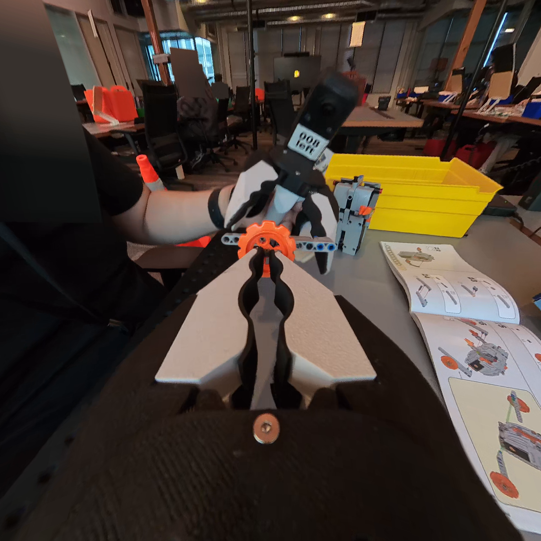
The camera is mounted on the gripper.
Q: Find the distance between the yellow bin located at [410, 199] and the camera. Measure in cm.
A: 41.5 centimetres
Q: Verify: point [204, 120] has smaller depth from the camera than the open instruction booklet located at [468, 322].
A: nope
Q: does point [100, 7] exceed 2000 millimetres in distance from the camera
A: yep
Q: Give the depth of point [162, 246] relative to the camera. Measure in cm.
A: 60.5 centimetres
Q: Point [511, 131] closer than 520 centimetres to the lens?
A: yep
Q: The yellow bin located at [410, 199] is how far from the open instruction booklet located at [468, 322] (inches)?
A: 9.4 inches
